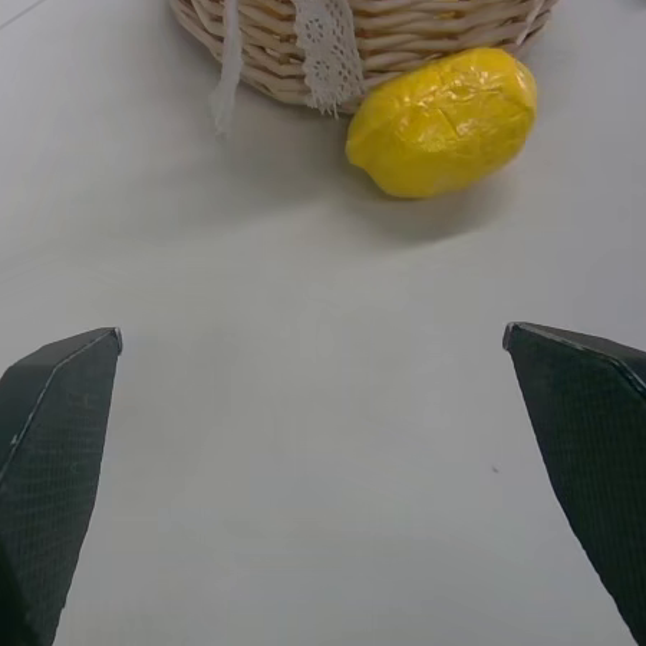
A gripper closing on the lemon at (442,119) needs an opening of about 2 inches.
